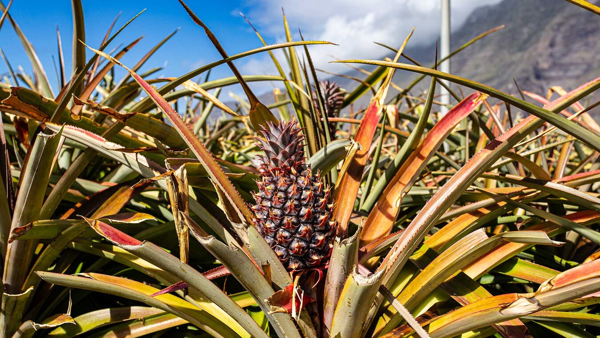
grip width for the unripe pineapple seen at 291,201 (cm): 10.7
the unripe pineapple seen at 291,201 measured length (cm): 20.1
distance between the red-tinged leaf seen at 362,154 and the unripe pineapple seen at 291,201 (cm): 19.0
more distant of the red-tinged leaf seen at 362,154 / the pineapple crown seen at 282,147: red-tinged leaf
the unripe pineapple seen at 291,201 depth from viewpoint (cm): 54.9
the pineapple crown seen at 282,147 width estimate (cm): 6.9
